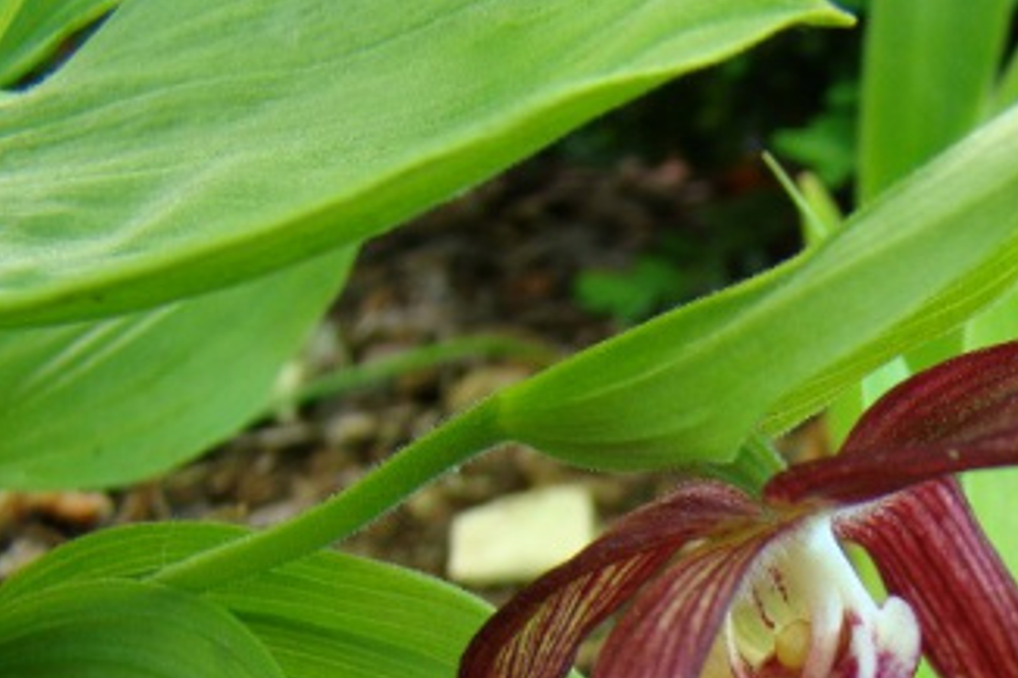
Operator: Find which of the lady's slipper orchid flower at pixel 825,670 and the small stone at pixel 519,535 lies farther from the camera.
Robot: the small stone
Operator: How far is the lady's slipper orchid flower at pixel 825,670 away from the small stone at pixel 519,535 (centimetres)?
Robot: 19 centimetres
